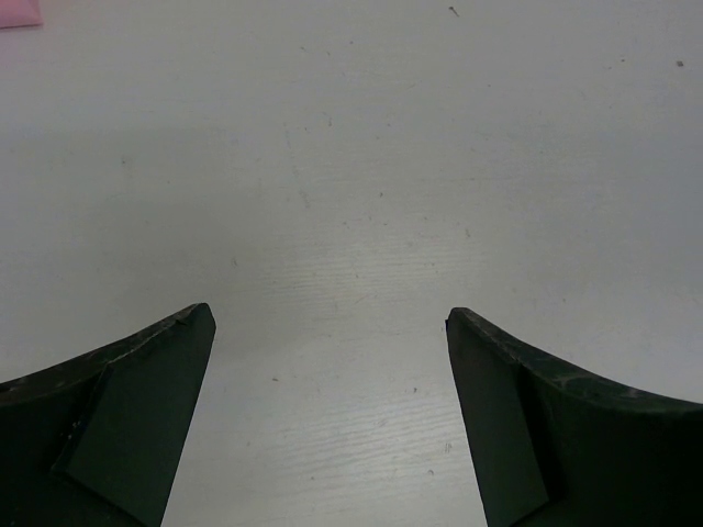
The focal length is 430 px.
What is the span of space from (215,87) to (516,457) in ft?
0.97

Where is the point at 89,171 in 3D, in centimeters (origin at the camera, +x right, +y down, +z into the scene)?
(-16.6, -6.3, 28.0)

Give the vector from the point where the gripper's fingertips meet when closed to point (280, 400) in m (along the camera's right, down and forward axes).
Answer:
(-0.035, 0.070, 0.131)

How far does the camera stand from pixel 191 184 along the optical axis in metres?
0.29

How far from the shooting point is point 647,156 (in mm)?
349

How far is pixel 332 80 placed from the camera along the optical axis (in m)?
0.31

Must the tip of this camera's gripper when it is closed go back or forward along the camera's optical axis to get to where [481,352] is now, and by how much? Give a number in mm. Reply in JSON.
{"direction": "back", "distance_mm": 36}

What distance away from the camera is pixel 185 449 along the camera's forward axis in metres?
0.27

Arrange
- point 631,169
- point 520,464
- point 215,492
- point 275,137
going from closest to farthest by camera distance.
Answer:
point 520,464 → point 215,492 → point 275,137 → point 631,169

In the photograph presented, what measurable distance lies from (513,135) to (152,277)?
282mm

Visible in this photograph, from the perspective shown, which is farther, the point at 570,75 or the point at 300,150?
the point at 570,75

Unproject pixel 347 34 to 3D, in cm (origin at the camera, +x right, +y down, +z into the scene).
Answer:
(0.3, -17.5, 32.1)

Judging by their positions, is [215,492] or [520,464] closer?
[520,464]

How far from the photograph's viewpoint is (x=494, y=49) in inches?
13.34

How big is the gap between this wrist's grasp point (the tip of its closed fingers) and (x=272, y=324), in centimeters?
14.4

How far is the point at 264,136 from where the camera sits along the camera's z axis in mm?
301

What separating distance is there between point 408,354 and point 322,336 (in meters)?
0.06

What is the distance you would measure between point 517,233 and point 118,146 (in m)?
0.29

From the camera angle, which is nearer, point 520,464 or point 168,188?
point 520,464

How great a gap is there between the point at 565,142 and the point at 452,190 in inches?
4.18

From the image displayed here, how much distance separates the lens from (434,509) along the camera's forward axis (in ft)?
0.94

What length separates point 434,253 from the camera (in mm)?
309

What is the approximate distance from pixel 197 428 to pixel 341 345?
0.345 feet

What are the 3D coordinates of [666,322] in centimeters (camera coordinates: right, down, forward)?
(25.1, 4.3, 33.2)

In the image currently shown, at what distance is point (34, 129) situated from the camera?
278 millimetres

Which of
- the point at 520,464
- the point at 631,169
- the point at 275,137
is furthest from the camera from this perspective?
the point at 631,169

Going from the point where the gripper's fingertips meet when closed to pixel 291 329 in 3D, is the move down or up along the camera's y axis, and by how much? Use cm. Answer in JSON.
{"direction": "down", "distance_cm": 2.5}
